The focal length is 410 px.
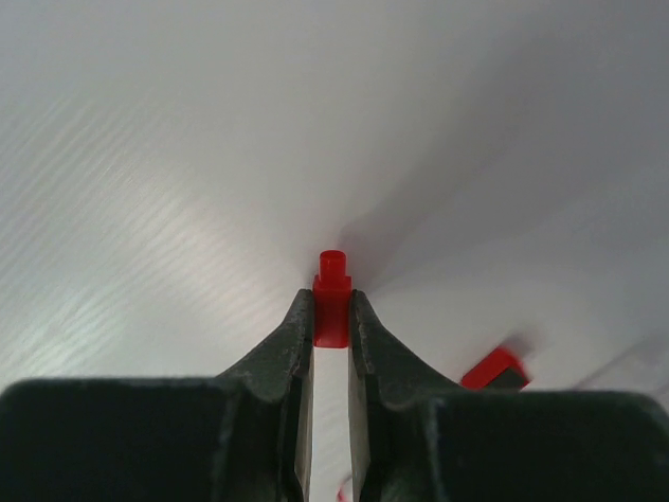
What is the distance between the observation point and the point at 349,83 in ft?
0.411

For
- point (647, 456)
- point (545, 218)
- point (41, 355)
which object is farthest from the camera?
point (41, 355)

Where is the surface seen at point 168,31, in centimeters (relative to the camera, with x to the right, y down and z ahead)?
(-4.9, -6.5, 12.1)

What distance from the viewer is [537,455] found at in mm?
31

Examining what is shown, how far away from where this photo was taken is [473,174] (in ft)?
0.442

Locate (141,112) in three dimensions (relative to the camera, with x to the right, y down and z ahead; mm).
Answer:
(-61, -44, 131)

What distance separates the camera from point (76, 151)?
136 mm

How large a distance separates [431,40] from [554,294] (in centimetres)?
9.9

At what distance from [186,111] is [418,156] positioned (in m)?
0.075

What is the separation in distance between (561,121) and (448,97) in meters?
0.037

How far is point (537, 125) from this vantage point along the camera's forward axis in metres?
0.128

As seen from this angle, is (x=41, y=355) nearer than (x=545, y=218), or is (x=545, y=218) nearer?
(x=545, y=218)

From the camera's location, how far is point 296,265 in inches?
5.88

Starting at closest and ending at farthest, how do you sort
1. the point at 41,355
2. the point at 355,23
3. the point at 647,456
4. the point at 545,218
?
the point at 647,456, the point at 355,23, the point at 545,218, the point at 41,355

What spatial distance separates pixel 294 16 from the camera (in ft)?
0.390

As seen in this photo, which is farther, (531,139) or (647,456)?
(531,139)

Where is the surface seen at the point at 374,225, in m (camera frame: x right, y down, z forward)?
(0.014, -0.009, 0.142)

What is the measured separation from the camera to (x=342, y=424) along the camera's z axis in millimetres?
178

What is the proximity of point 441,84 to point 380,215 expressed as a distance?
0.149ft

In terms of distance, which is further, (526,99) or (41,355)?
(41,355)

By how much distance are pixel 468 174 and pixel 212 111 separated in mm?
85

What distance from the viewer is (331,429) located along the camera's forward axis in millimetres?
179

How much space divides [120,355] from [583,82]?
0.192 metres
